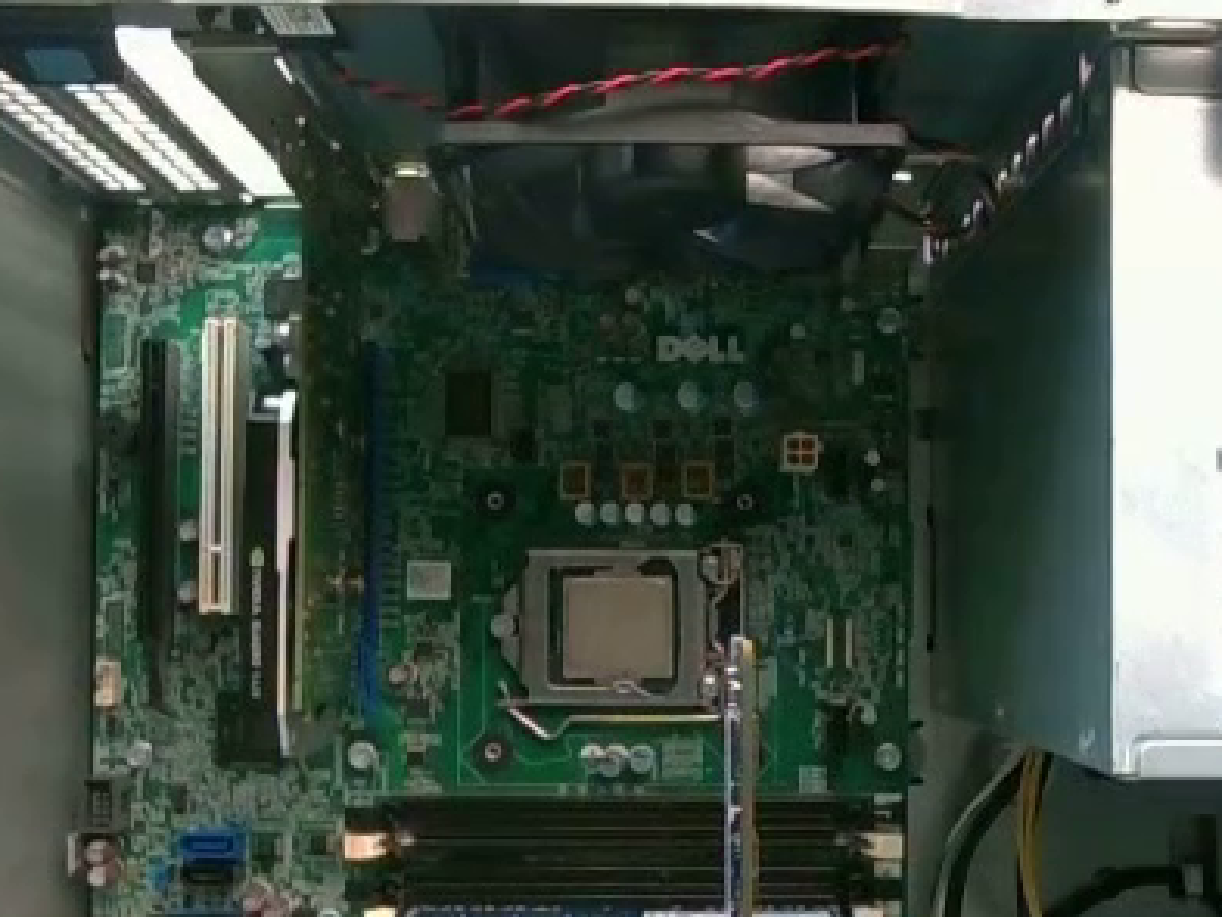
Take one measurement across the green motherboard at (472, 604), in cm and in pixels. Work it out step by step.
True size ≈ 24.4 cm
Endpoints: (96, 592), (911, 619)
Size in pixels = sqrt((911 - 96)^2 + (619 - 592)^2) = 815 px
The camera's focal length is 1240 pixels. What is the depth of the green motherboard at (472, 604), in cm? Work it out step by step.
Distance from the camera = focal length * true size / size in pixels = 1240 * 24.4 / 815 = 37.1 cm
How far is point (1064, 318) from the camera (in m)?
0.26
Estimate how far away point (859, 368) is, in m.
0.37
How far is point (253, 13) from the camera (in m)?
0.23
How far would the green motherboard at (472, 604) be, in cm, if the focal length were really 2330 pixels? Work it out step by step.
Distance from the camera = focal length * true size / size in pixels = 2330 * 24.4 / 815 = 69.8 cm
